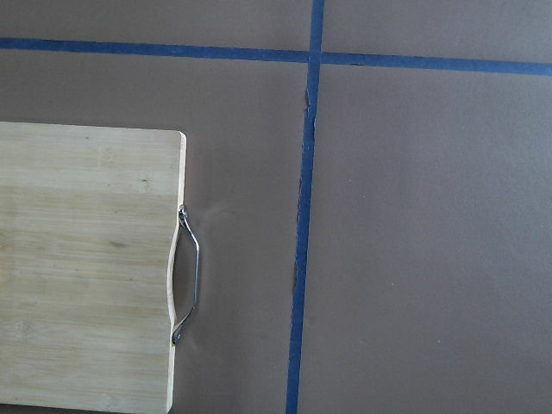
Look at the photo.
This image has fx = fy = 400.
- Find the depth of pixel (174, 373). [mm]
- 351 millimeters.
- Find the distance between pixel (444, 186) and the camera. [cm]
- 34.7 centimeters.
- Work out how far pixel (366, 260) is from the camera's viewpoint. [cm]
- 34.8 centimeters.
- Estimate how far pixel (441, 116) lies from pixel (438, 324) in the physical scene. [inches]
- 7.1 inches.
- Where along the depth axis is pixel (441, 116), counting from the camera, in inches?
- 13.7 inches.
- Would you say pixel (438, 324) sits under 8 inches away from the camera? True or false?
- False.
